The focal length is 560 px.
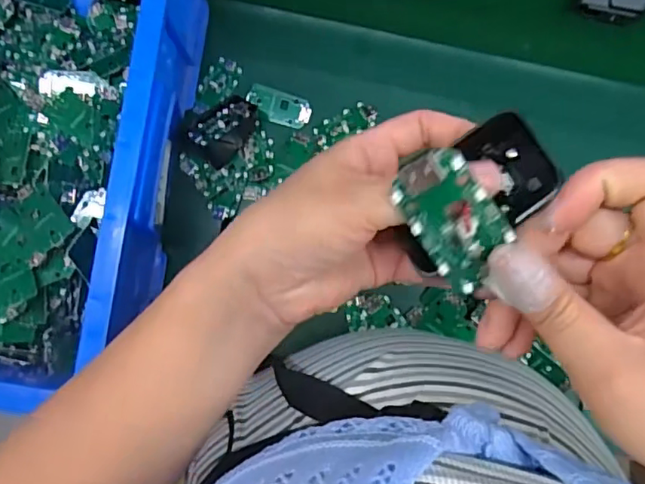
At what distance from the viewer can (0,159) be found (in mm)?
514

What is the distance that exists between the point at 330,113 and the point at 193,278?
1.174 ft

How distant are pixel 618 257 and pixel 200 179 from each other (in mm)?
419

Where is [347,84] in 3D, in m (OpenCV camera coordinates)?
(0.025, -0.159, 0.562)

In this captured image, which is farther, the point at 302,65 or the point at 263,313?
the point at 302,65

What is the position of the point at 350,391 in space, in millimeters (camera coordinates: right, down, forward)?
(17, 91, 340)

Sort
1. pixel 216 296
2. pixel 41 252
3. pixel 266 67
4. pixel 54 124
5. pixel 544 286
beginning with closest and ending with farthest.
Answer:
pixel 544 286, pixel 216 296, pixel 41 252, pixel 54 124, pixel 266 67

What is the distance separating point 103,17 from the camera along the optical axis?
54.4cm

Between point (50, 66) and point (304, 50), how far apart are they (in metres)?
0.24

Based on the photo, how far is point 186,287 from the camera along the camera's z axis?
233mm

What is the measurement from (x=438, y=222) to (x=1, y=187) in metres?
0.40

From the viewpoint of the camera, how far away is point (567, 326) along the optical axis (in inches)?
7.69

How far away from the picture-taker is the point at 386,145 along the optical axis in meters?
0.25

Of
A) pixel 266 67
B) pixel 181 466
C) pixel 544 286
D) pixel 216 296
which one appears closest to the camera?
pixel 544 286

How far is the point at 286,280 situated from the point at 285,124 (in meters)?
0.35

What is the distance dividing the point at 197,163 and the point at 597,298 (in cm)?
41.1

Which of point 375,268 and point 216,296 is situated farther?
point 375,268

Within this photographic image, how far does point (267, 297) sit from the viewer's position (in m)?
0.23

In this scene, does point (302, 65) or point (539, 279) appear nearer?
point (539, 279)

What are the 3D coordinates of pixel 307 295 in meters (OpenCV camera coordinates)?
(-0.006, 0.022, 0.234)

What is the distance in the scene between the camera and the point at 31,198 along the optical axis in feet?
1.50

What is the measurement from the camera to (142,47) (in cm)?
41.6

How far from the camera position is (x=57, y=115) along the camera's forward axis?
497 mm
